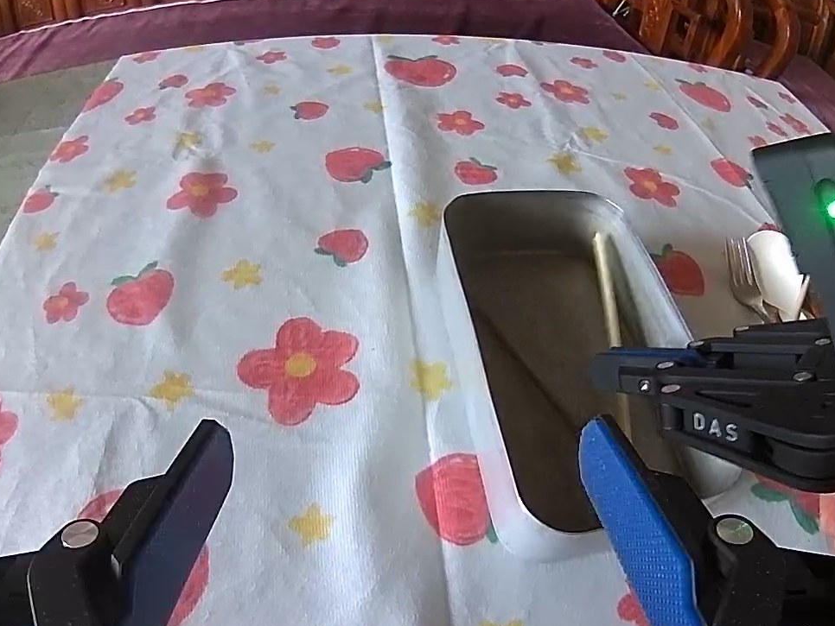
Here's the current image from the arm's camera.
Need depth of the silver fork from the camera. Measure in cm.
35.7 cm

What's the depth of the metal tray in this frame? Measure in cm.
34.2 cm

